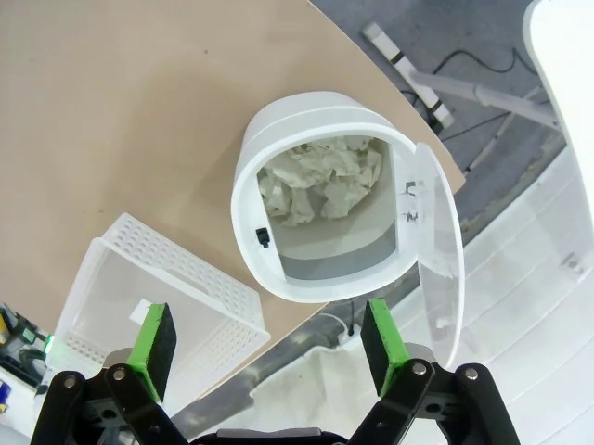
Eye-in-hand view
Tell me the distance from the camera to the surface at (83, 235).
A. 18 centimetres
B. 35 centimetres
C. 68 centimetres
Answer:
B
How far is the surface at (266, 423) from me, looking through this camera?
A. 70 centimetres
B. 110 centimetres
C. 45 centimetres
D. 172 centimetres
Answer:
D
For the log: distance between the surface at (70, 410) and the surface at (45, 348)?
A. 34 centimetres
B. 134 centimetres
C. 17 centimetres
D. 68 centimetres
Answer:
D
